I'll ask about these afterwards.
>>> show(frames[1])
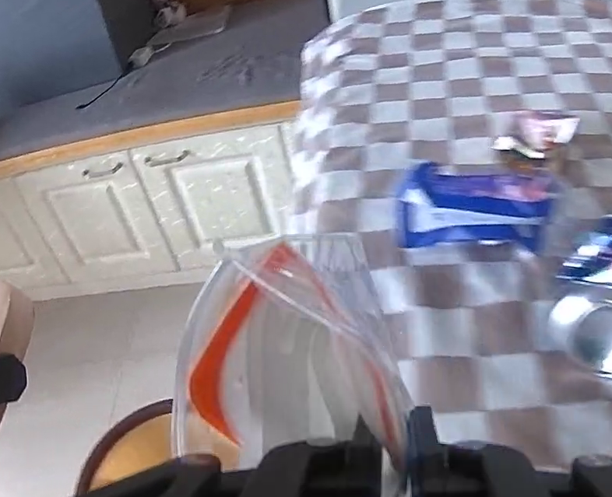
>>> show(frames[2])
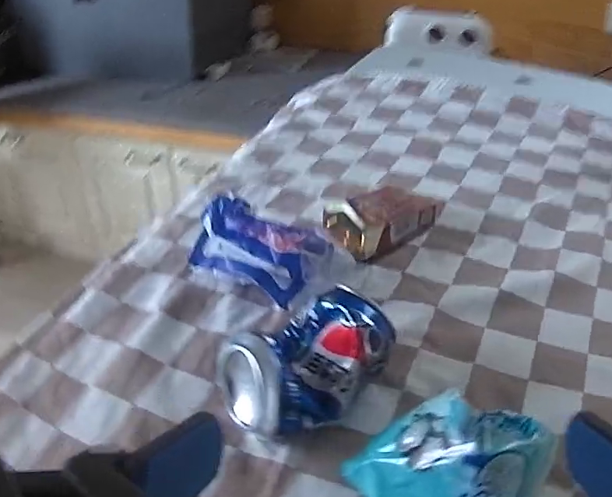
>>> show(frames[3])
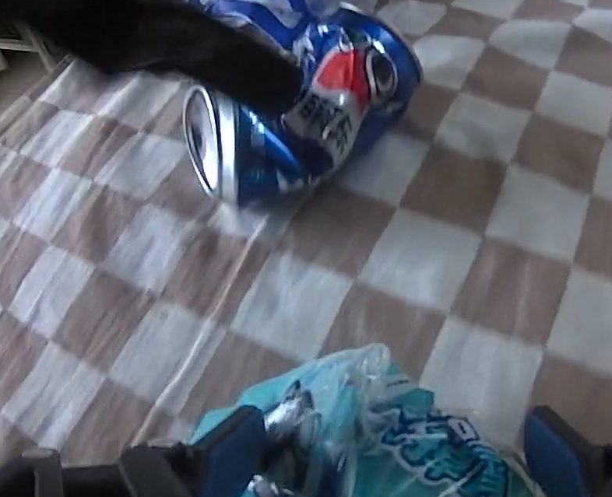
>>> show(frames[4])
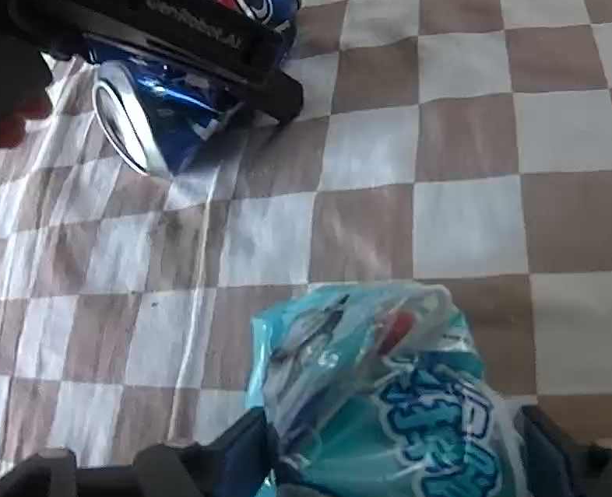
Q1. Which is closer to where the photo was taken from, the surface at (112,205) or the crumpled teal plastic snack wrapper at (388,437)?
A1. the crumpled teal plastic snack wrapper at (388,437)

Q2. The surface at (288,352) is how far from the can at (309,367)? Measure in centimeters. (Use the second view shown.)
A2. 1.6 cm

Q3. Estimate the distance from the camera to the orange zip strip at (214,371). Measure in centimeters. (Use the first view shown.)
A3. 13.1 cm

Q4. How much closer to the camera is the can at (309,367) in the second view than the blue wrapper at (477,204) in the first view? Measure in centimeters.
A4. 5.5 cm

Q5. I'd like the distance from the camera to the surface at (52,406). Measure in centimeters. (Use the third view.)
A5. 21.4 cm

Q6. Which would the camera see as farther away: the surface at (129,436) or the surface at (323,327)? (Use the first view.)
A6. the surface at (129,436)

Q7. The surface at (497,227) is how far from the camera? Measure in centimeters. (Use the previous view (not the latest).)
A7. 22.3 cm

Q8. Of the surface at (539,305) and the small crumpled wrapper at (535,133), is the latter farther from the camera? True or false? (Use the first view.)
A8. true

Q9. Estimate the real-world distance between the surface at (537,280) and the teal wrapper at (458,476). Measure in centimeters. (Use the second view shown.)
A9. 22.6 cm

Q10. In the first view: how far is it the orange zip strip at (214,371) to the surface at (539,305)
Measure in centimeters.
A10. 27.6 cm

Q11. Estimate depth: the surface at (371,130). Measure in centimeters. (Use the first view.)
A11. 53.5 cm

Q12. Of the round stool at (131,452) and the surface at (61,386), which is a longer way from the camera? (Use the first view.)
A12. the surface at (61,386)

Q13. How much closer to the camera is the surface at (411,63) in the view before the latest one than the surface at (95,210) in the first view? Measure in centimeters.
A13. 110.8 cm

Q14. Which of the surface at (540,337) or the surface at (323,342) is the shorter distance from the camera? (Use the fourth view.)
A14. the surface at (323,342)

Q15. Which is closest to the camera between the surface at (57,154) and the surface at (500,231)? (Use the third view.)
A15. the surface at (500,231)

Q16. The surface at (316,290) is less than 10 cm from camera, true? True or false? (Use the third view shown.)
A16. false

